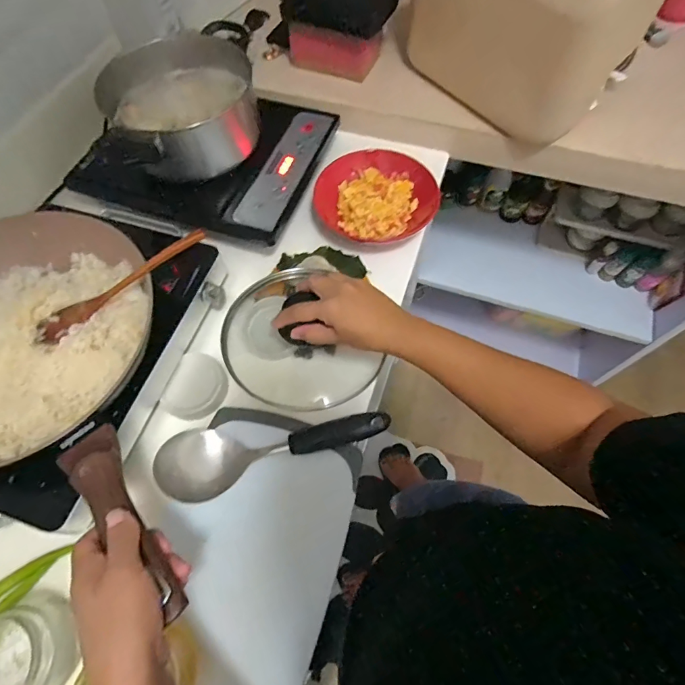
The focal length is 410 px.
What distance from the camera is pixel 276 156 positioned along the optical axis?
1.996 feet

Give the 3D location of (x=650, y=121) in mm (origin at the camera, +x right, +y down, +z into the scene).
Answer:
(766, -548, 1014)

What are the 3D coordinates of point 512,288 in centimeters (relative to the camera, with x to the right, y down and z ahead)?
(50.2, -16.1, 120.5)

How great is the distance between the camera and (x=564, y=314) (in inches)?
45.39

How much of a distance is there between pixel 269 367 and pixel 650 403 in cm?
160.8

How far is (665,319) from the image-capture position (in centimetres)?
100.1

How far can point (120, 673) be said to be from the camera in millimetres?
248

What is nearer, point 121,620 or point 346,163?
point 121,620

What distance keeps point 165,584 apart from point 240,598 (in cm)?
14.5

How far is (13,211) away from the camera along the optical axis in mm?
610

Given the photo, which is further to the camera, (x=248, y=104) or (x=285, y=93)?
(x=285, y=93)

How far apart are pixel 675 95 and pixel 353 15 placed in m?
0.823

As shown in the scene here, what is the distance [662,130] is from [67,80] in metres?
1.271

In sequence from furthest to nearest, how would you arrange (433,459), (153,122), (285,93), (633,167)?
(433,459) > (285,93) > (633,167) > (153,122)

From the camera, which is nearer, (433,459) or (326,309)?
(326,309)

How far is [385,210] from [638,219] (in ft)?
2.229

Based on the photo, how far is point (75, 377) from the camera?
0.430 meters

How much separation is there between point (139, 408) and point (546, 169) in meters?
0.703

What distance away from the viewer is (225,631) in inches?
15.67

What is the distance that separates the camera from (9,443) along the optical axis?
398 mm

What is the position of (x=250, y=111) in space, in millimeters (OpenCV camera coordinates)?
(-129, -326, 577)

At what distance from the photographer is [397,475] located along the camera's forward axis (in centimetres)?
125.2

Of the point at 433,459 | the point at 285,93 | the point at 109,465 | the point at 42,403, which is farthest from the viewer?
the point at 433,459
